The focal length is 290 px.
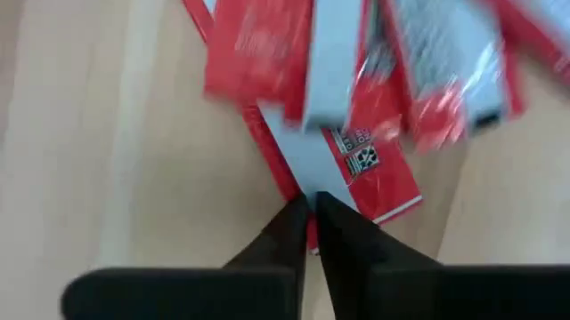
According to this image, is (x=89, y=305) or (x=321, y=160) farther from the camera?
(x=321, y=160)

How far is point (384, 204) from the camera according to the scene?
0.341ft

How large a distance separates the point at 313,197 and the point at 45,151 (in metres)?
0.10

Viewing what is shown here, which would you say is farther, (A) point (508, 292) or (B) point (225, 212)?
(B) point (225, 212)

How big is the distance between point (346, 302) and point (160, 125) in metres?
0.08

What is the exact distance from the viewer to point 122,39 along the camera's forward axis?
9.7 cm

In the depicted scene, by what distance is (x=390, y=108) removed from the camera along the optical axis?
9.8 cm

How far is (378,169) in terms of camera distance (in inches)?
4.04

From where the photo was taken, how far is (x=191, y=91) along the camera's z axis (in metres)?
0.10

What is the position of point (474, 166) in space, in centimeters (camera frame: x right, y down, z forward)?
(7.2, 0.2, 10.9)

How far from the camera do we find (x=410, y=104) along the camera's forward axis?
0.10 meters

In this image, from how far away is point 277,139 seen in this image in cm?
10.1

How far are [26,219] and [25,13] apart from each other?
71 mm

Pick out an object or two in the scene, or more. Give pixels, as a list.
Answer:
- red-and-silver candy wrapper (310, 233)

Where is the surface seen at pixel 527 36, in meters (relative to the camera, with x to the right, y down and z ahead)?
(0.083, -0.043, 0.098)

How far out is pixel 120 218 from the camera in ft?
0.35

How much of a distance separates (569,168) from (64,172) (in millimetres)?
189
